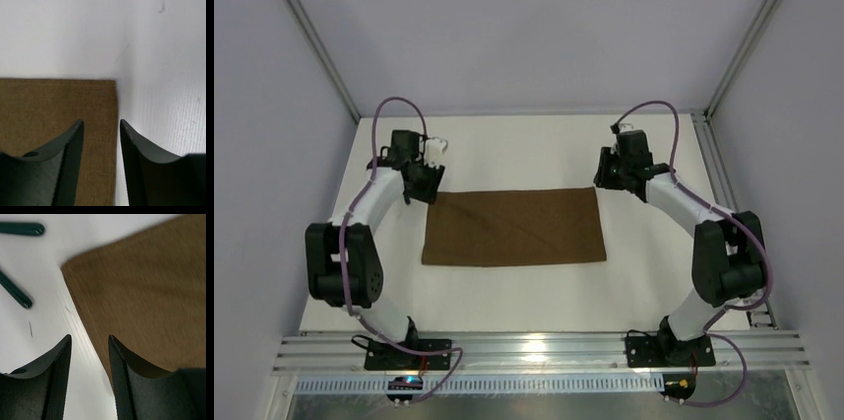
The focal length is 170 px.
[request] Would the utensils near <4, 285> remain out ahead of the end effector after it moves 11 cm forward?
a: No
b: Yes
[reply] a
[request] How far across, left or right, is the utensils near <4, 285> from the jaws?
a: left by 11 cm
b: right by 11 cm
[reply] a
